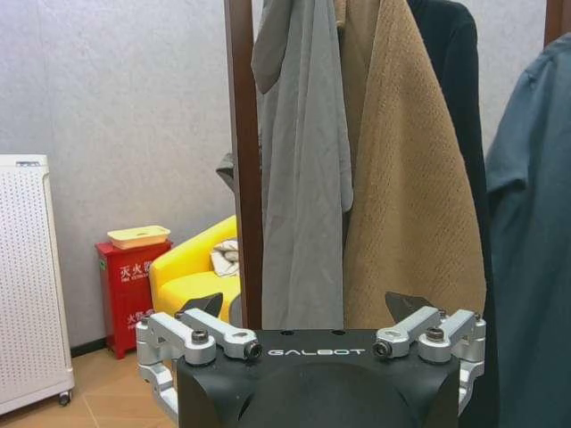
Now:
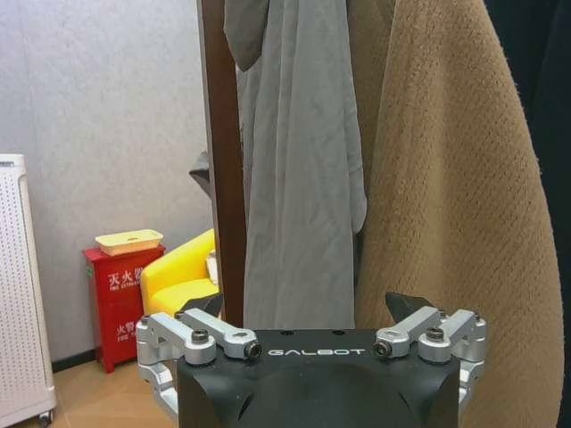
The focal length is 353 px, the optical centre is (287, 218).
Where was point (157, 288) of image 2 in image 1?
[165, 280]
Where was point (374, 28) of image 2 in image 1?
[358, 70]
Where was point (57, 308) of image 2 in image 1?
[71, 298]
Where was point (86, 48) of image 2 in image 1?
[99, 55]
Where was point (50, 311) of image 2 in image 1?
[64, 301]
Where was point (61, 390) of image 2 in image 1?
[77, 374]
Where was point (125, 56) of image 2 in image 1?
[135, 63]
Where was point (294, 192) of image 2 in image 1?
[304, 182]
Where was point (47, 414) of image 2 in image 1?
[67, 393]
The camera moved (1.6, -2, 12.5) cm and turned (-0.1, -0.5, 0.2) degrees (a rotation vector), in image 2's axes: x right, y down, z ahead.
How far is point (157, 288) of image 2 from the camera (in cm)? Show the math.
Same point in image 1: (165, 280)
Lens distortion: small
With the camera's turn undone = (165, 280) rotated by (0.1, 0.5, -0.2) degrees = (169, 280)
Disparity in x = 169 - 157 = 12 px
Pixels from centre = 169 - 287 = -118 px
Depth = (focal length * move right - pixels from centre * move ahead) / disparity = (353 * 1.6 - (-118) * 12.5) / 12 = (564.8 - (-1475)) / 12 = 2039.8 / 12 = 170.0 cm
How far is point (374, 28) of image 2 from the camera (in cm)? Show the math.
Same point in image 1: (358, 70)
Lens distortion: small
With the camera's turn undone = (358, 70) rotated by (0.1, 0.5, -0.2) degrees = (361, 69)
Disparity in y = 69 - 28 = 41 px
Pixels from centre = 69 - 218 = -149 px
Depth = (focal length * move down - pixels from centre * move ahead) / disparity = (353 * (-2) - (-149) * 12.5) / 41 = (-706 - (-1862.5)) / 41 = 1156.5 / 41 = 28.2 cm
